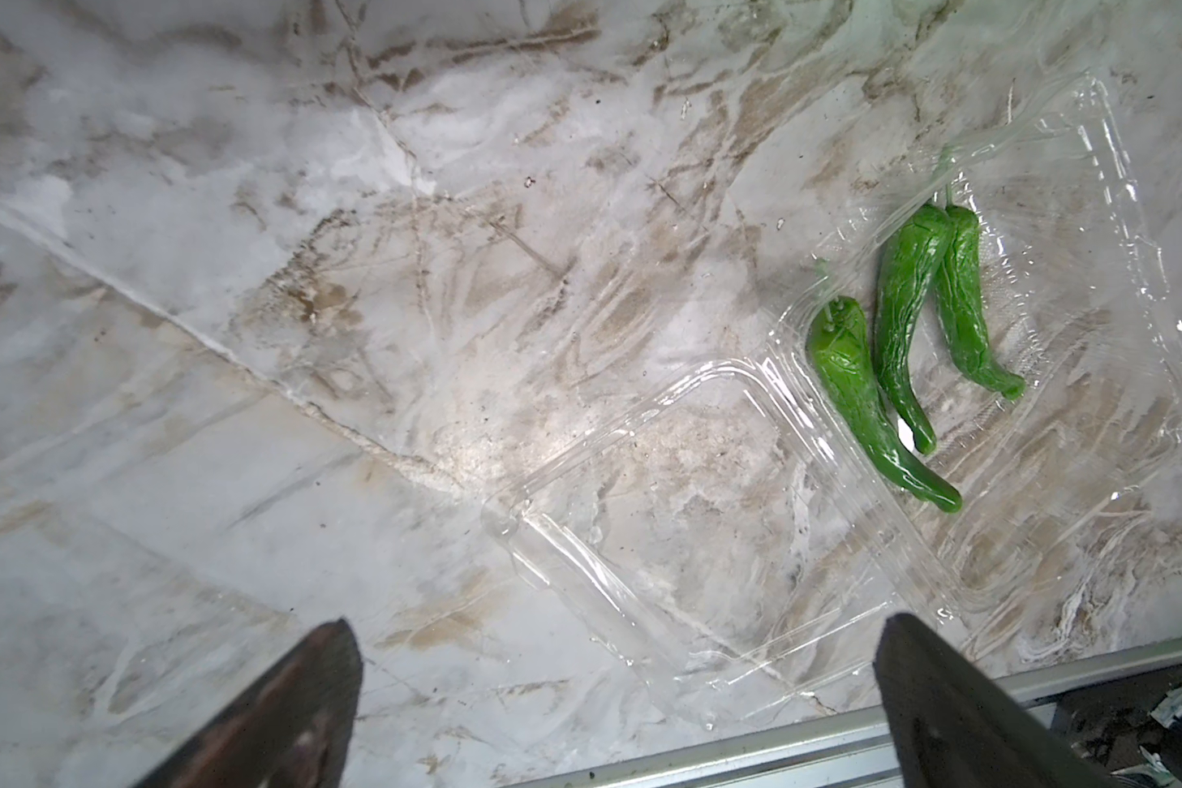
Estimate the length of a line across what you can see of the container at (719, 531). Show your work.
Actual size ≈ 32.1 cm
Edge pixels: (632, 665), (1142, 223)
Size in the image = √((1142 - 632)² + (665 - 223)²) = 675 px
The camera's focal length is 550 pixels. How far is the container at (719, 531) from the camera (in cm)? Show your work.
Distance from the camera = focal length × actual size / size in the image = 550 × 32.1 / 675 = 26.2 cm
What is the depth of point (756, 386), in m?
0.245
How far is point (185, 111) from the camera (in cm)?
17.3
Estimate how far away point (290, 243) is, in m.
0.190
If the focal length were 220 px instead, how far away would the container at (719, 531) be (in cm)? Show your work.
Distance from the camera = focal length × actual size / size in the image = 220 × 32.1 / 675 = 10.5 cm
